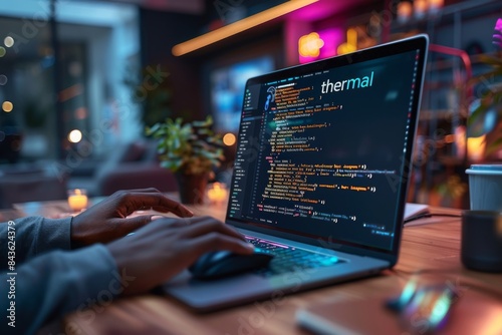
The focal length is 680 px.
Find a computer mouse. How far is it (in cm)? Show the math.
Location: (227, 264)
Endpoints: (189, 269), (272, 257)
Span in the image = sqrt((272 - 189)^2 + (269 - 257)^2) = 84 px
Real span: about 8.4 cm
Depth = focal length * real span / span in the image = 680 * 8.4 / 84 = 68.0 cm
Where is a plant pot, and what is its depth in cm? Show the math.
Location: (192, 188)
Endpoints: (187, 175), (198, 204)
Span in the image = sqrt((198 - 187)^2 + (204 - 175)^2) = 31 px
Real span: about 6.6 cm
Depth = focal length * real span / span in the image = 680 * 6.6 / 31 = 144.8 cm
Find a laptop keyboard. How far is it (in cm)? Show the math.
Location: (289, 258)
Endpoints: (246, 239), (342, 261)
Span in the image = sqrt((342 - 246)^2 + (261 - 239)^2) = 98 px
Real span: about 10.9 cm
Depth = focal length * real span / span in the image = 680 * 10.9 / 98 = 75.6 cm
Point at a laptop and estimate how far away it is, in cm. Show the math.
Location: (319, 174)
Endpoints: (245, 302), (418, 35)
Span in the image = sqrt((418 - 245)^2 + (302 - 35)^2) = 318 px
Real span: about 37.5 cm
Depth = focal length * real span / span in the image = 680 * 37.5 / 318 = 80.2 cm
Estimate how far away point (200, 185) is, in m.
1.441
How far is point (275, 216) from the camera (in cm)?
89.4
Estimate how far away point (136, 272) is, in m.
0.668
